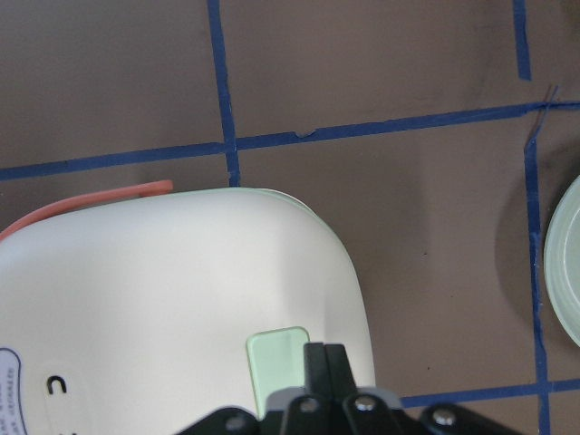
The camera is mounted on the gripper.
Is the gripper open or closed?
It looks closed.
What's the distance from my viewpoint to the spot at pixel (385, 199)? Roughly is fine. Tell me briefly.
Estimated at 14 inches.
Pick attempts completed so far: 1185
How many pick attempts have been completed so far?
1185 pick attempts have been completed so far.
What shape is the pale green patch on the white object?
It is a rectangle with rounded corners.
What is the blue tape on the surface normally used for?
Tape like this is normally used for marking lines or masking off areas.
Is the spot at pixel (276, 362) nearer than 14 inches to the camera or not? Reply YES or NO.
YES
